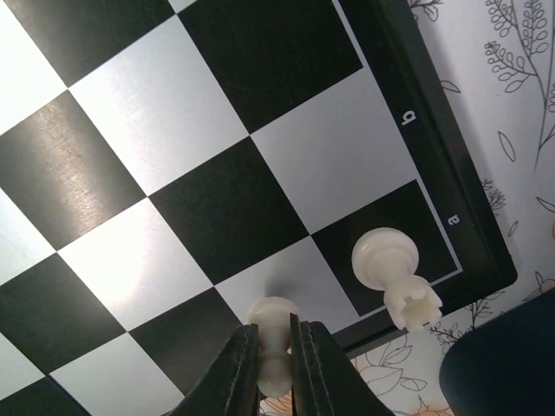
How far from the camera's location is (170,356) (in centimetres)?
11.6

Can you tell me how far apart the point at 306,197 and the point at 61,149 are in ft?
0.209

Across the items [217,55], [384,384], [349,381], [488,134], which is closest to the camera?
[349,381]

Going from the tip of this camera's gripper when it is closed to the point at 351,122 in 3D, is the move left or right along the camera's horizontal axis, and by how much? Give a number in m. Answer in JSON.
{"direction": "right", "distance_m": 0.017}

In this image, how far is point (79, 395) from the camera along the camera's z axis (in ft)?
0.396

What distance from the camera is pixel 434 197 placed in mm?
100

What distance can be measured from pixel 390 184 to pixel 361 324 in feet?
0.147

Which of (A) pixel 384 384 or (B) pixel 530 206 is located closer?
(B) pixel 530 206

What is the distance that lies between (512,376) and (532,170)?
0.211ft

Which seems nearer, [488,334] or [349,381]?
[349,381]

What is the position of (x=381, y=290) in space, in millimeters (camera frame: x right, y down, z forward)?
(28, 22, 100)

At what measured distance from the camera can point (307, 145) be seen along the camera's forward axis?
9.4 centimetres

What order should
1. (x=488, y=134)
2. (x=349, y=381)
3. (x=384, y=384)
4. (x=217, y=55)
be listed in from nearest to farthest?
(x=349, y=381) < (x=217, y=55) < (x=488, y=134) < (x=384, y=384)

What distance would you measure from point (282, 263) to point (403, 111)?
0.168 ft

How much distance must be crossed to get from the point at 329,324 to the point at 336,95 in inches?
2.63

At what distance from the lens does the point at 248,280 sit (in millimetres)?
107

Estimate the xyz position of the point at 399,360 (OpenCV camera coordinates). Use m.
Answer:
(0.046, 0.057, 0.139)

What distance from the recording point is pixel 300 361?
73 millimetres

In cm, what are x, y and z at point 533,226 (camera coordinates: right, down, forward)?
(8.4, 0.6, 12.2)

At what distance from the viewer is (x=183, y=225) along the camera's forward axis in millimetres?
101

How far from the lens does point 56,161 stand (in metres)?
0.094

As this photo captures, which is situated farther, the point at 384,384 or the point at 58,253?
the point at 384,384

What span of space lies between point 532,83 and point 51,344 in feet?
0.535

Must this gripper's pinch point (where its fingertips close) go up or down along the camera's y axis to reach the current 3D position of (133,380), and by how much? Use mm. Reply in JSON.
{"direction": "down", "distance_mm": 21}

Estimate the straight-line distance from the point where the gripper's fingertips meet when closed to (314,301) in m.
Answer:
0.019

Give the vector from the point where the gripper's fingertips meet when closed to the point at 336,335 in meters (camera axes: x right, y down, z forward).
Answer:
(0.017, 0.005, 0.020)

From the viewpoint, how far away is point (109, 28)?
8.4 cm
